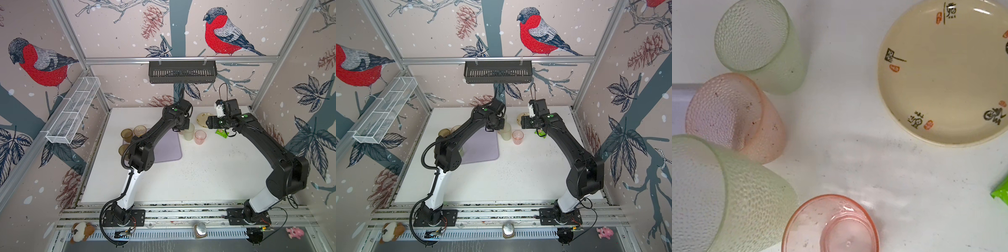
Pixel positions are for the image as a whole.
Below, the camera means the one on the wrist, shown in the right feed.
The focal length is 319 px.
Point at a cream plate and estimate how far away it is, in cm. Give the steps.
Position in the image: (957, 67)
Edge pixels: (914, 5), (1000, 133)
Size in the image = √((1000 - 914)² + (133 - 5)²) = 154 px
Actual size ≈ 15.1 cm
Distance from the camera = focal length × actual size / size in the image = 319 × 15.1 / 154 = 31.3 cm
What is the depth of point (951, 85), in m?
0.320
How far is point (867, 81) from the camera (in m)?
0.341
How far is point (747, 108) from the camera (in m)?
0.288
